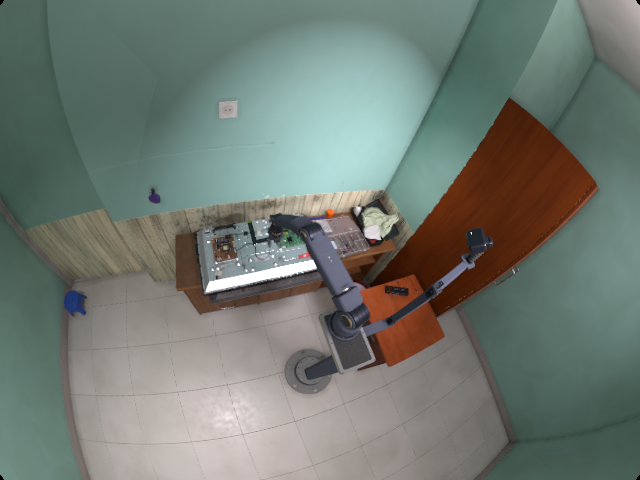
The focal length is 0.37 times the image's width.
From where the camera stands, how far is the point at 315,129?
114.8 cm

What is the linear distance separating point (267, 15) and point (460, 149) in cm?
113.9

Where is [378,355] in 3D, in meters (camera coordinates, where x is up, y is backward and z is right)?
(-0.735, -1.370, 0.372)

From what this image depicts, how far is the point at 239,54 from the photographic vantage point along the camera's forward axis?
2.309 ft

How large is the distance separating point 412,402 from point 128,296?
8.560 ft

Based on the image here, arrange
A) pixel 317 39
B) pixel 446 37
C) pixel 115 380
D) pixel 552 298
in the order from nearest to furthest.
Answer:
1. pixel 317 39
2. pixel 446 37
3. pixel 115 380
4. pixel 552 298

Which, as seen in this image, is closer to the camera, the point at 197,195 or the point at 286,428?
the point at 197,195

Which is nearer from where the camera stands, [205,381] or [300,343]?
[205,381]

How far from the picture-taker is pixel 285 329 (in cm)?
179.9

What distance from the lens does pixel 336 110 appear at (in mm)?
1086

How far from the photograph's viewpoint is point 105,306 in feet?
4.721

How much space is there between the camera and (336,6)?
62.8 centimetres

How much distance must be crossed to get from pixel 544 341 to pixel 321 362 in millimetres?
1921

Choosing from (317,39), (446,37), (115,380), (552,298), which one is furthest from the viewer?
(552,298)

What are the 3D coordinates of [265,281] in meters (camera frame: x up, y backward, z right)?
(-0.228, -1.279, -0.300)

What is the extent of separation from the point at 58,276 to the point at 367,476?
310.1cm

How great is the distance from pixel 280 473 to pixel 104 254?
84.81 inches

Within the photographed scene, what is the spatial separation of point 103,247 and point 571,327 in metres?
3.744

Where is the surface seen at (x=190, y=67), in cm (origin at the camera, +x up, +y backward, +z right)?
(67.4, -66.6, -50.6)

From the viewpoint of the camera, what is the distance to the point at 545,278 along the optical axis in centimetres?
129.3

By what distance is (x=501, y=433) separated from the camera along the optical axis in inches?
55.83

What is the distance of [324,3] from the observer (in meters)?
0.608

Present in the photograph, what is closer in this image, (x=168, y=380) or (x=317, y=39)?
(x=317, y=39)
